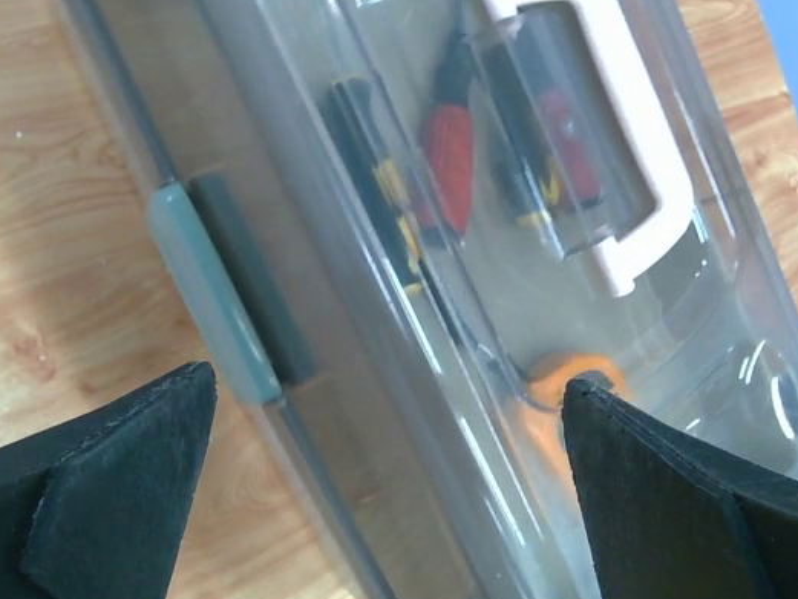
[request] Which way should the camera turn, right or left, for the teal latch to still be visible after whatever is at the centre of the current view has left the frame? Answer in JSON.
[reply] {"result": "left"}
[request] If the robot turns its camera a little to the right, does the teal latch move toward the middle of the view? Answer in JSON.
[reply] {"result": "no"}
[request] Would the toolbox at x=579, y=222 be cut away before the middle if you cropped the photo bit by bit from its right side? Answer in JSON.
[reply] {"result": "yes"}
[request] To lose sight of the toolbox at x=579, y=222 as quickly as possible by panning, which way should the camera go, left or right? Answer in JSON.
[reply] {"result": "left"}
